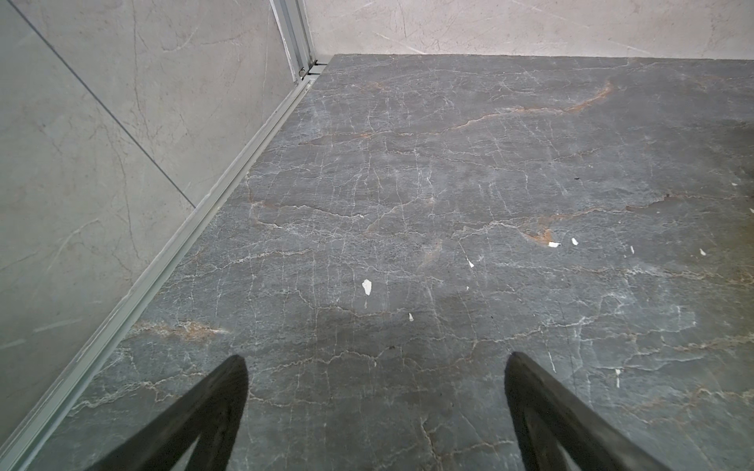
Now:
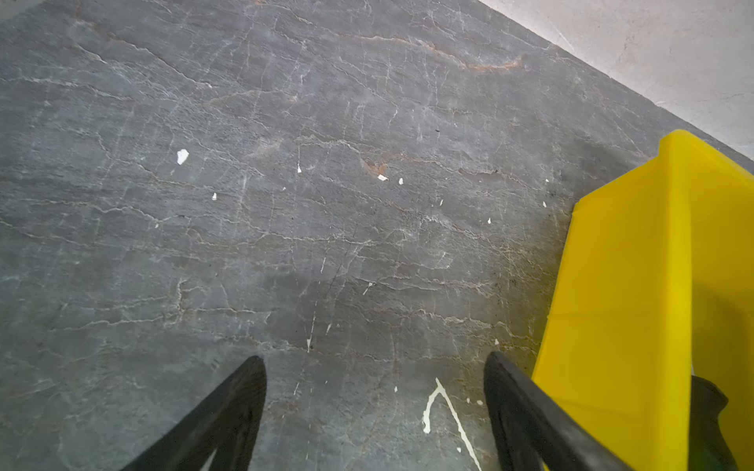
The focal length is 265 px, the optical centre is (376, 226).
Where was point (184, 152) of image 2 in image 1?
[367, 282]
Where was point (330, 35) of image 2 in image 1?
[432, 136]
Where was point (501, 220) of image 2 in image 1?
[716, 246]
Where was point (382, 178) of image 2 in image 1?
[554, 245]
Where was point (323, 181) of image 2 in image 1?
[499, 268]
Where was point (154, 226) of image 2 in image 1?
[374, 365]
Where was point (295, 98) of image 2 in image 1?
[432, 199]
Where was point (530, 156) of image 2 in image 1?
[693, 166]
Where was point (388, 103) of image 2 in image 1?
[514, 172]
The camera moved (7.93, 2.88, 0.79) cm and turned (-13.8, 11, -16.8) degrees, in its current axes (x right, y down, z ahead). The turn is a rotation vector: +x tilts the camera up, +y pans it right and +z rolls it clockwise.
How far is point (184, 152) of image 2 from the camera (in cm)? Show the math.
Same point in image 1: (367, 282)
Lens distortion: small
With the camera's turn undone = (367, 282) rotated by (13.8, -11, 16.8) degrees = (309, 206)
Disparity in x = 309 - 184 = 125 px
Pixels from centre = 309 - 376 = -67 px
Depth = (focal length * move right - pixels from centre * move ahead) / disparity = (265 * 7.93 - (-67) * 0.79) / 125 = (2101.45 - (-52.93)) / 125 = 2154.38 / 125 = 17.2 cm
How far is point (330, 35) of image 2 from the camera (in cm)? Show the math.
Same point in image 1: (432, 136)
Lens distortion: small, but non-square pixels can throw off triangulation
Depth: about 23.7 cm
